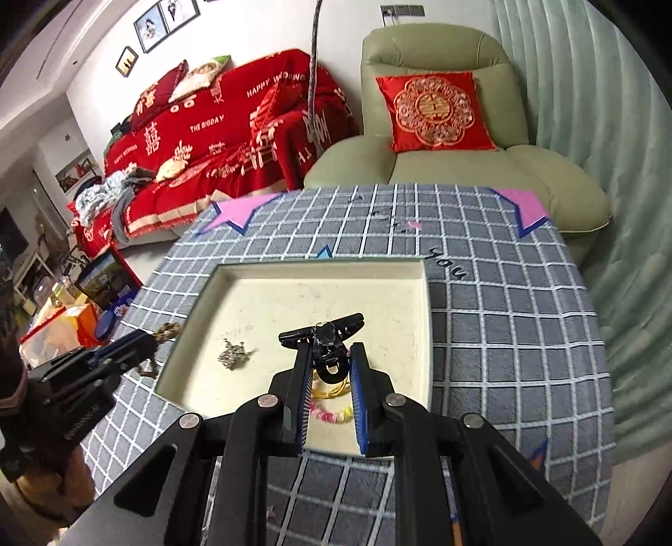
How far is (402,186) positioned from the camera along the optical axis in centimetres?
45.6

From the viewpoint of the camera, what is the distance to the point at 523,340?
0.220m

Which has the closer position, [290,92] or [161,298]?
[161,298]

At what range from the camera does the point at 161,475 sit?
4.2 centimetres

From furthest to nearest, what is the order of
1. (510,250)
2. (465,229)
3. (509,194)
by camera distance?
1. (509,194)
2. (465,229)
3. (510,250)

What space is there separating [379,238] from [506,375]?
0.254 m

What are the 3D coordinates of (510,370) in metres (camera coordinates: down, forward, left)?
(0.085, 0.205, -0.185)

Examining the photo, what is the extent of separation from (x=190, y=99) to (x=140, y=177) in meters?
0.686

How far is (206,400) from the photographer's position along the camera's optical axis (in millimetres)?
256

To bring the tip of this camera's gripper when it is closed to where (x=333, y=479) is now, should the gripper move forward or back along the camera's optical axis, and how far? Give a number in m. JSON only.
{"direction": "forward", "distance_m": 0.053}

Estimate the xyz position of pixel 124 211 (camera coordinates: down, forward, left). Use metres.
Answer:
(-0.526, 1.322, 1.414)

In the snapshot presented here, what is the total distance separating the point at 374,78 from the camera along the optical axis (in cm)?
85.3

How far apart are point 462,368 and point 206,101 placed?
1919 millimetres

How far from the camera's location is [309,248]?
0.392 metres

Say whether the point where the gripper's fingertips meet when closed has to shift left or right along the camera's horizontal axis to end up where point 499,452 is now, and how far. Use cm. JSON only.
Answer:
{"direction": "right", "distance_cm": 4.3}

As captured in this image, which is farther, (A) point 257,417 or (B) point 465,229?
(B) point 465,229

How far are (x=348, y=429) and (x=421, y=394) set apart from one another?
0.074 metres

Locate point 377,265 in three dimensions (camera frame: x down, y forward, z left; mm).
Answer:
(-26, 301, -58)

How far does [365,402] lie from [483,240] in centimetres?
34.7

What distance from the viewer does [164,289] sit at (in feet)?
1.374

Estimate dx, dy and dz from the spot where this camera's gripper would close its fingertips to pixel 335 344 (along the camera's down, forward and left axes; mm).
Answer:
(-10, -9, -2)

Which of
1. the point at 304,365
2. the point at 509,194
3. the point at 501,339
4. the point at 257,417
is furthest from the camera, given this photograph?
the point at 509,194

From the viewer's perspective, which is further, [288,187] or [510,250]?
[288,187]

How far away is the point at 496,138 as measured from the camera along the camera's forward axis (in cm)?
75.4

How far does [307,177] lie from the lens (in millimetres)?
717

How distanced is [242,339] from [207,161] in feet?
4.716

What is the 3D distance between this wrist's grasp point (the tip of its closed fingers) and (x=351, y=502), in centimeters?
15.3
